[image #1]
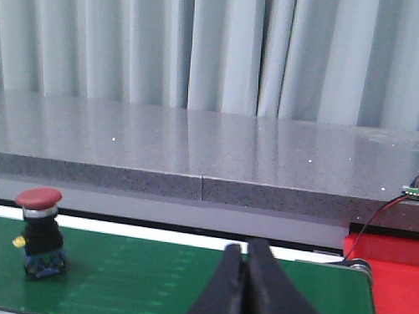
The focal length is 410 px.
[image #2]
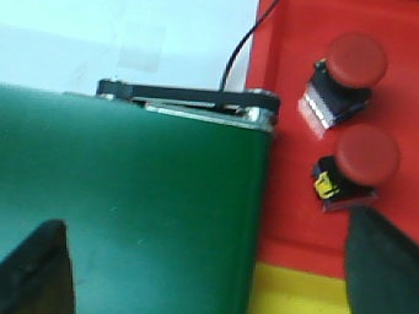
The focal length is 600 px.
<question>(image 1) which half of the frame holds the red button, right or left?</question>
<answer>left</answer>
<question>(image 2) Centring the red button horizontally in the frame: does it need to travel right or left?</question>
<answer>left</answer>
